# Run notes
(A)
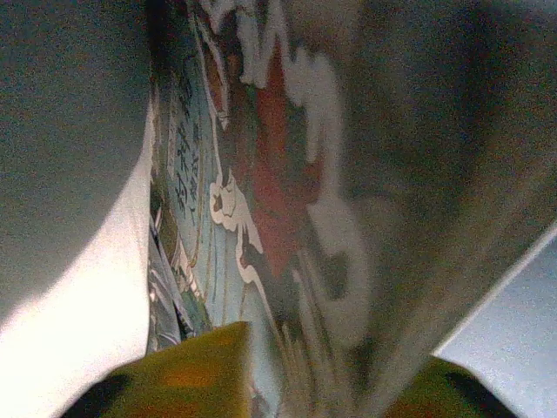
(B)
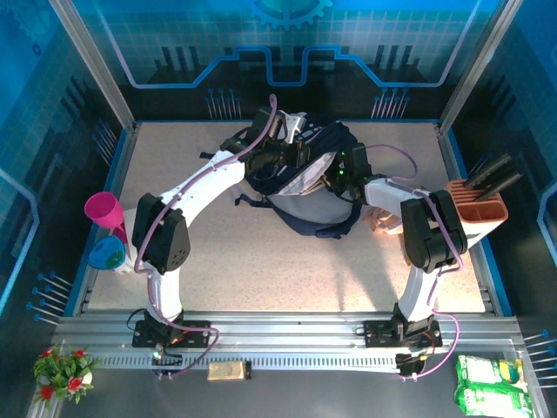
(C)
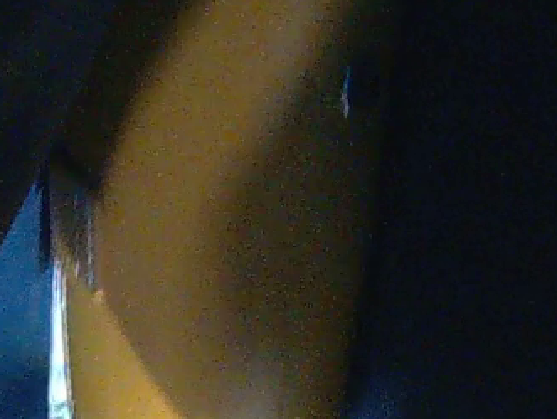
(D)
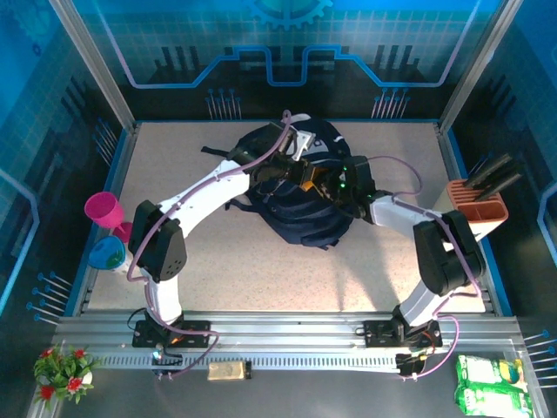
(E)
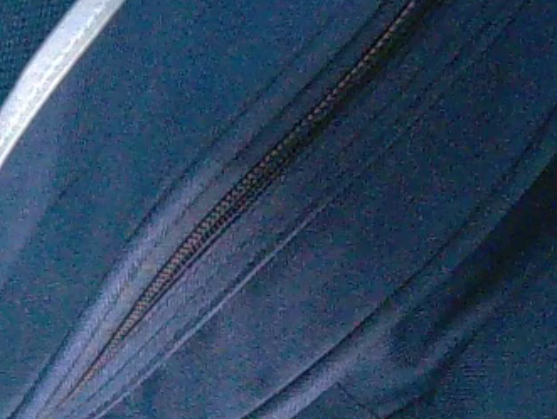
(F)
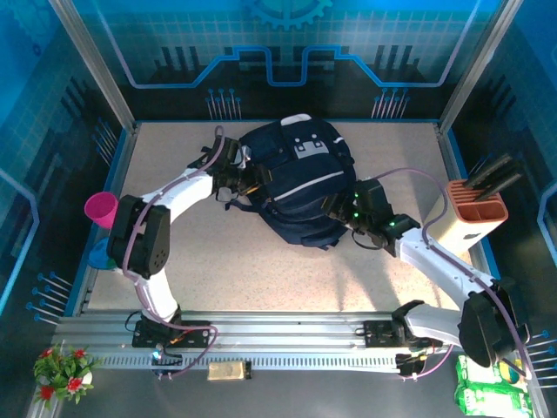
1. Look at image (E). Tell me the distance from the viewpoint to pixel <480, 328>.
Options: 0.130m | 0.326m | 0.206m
0.130m
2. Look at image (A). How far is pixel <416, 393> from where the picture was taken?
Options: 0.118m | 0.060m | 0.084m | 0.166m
0.060m
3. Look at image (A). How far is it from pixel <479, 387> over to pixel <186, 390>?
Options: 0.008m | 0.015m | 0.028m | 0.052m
0.052m
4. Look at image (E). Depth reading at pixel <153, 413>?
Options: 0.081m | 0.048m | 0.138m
0.138m
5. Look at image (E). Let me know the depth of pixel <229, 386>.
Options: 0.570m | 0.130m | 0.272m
0.130m
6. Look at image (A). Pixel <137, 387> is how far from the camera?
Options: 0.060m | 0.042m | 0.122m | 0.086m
0.060m
